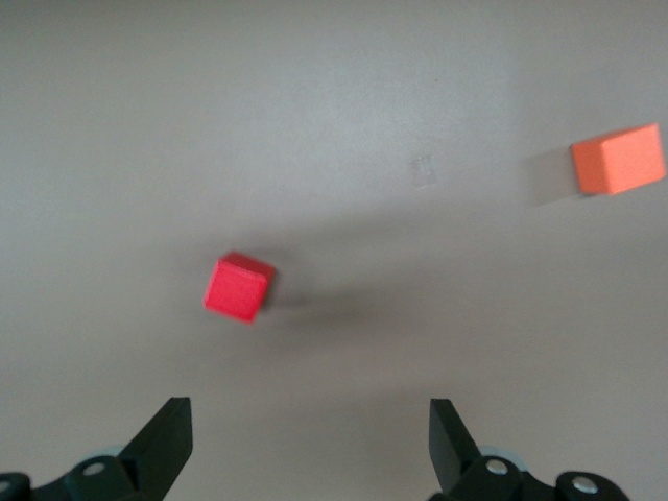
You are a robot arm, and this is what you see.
Which is further into the scene, the point at (605, 188) or the point at (184, 484)? Answer: point at (184, 484)
How far apart are the point at (619, 364) and the point at (445, 72) in real space, point to point? Give it in centimeters. Round it. Number only. Answer: 37
Give an estimate of the distance between the point at (605, 188) and the point at (195, 30). Give it in centimeters. Round it. Number only. Answer: 40
How far from the camera would you say the point at (619, 364) is? Give it in centimeters. Round it. Number only. Answer: 44
Let me know the depth of the point at (330, 423). Give it in centimeters. Round it. Number only. Answer: 46
